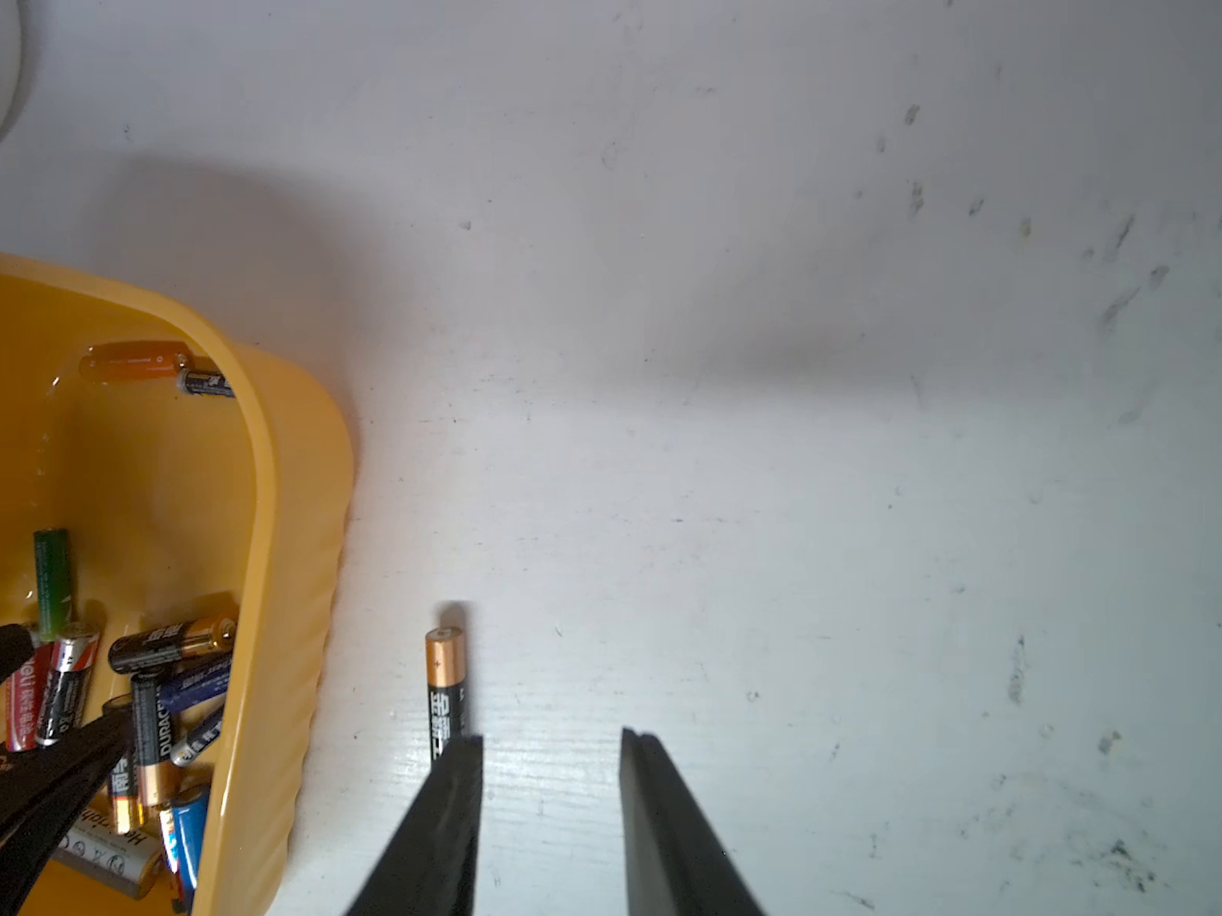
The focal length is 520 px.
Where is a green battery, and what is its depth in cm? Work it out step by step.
Location: (54, 547)
Opposite edges: (51, 530), (58, 637)
Size in the image = √((58 − 51)² + (637 − 530)²) = 107 px
Physical size ≈ 4.1 cm
Depth = focal length × physical size / size in the image = 520 × 4.1 / 107 = 19.9 cm
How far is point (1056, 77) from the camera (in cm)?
16.1
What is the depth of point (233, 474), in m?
0.207
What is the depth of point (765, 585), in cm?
18.1
